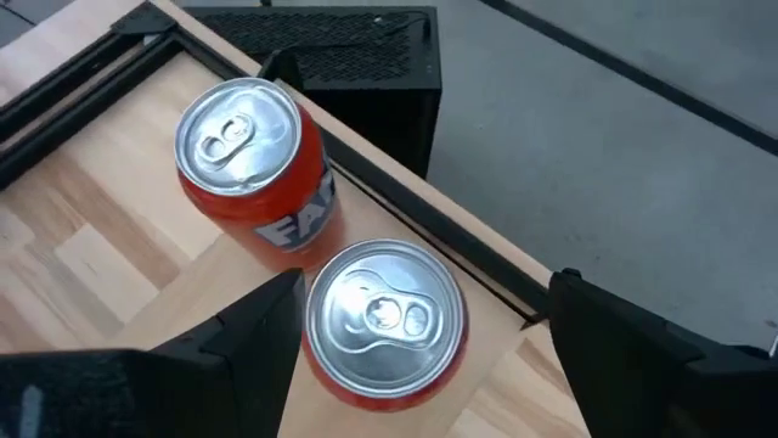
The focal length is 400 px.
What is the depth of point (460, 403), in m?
0.238
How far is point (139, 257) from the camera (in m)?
0.413
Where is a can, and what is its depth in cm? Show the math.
Position in the image: (384, 340)
Edge pixels: (385, 240), (385, 410)
Size in the image = 410 − 240 = 170 px
Physical size ≈ 5.9 cm
Depth = focal length × physical size / size in the image = 400 × 5.9 / 170 = 13.9 cm
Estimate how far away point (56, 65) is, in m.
0.492
